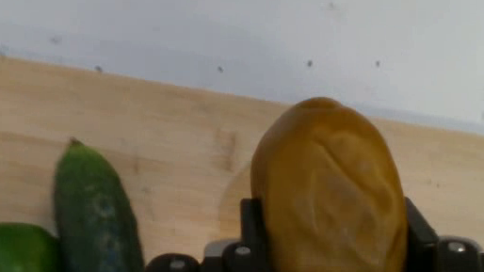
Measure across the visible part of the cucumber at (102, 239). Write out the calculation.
True size ≈ 3.6 cm
Edges: (60, 245), (139, 234)
Apparent size = √((139 − 60)² + (245 − 234)²) = 80 px
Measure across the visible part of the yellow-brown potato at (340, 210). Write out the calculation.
True size ≈ 3.9 cm
Edges: (269, 235), (402, 190)
Apparent size = √((402 − 269)² + (235 − 190)²) = 140 px
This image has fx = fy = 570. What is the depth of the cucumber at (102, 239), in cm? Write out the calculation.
Depth = focal length × true size ÷ apparent size = 570 × 3.6 ÷ 80 = 25.6 cm
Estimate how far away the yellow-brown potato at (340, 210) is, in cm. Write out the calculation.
Depth = focal length × true size ÷ apparent size = 570 × 3.9 ÷ 140 = 15.9 cm
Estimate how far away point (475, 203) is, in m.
0.298
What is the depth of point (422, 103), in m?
0.331
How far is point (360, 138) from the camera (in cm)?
16.2
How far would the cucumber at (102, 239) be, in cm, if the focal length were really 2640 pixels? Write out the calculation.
Depth = focal length × true size ÷ apparent size = 2640 × 3.6 ÷ 80 = 118.8 cm
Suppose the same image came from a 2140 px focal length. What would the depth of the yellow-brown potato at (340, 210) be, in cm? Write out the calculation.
Depth = focal length × true size ÷ apparent size = 2140 × 3.9 ÷ 140 = 59.6 cm
